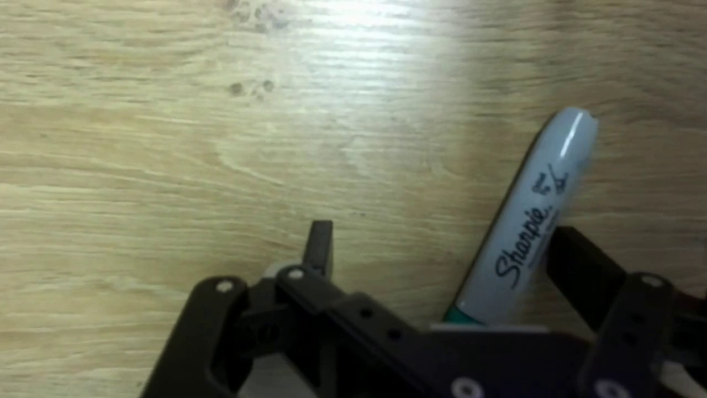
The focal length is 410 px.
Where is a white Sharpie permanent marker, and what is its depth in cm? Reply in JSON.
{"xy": [514, 245], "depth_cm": 15.2}
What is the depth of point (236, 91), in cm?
14.7
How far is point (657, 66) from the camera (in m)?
0.156
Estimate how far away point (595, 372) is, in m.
0.073
